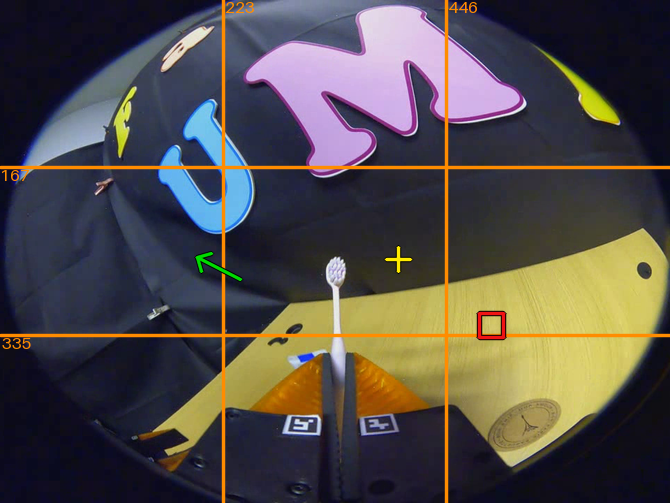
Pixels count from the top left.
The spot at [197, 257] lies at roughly 58 cm from the camera.
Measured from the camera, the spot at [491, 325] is 28 cm away.
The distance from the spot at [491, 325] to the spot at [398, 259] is 23 cm.
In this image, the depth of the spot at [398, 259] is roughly 44 cm.
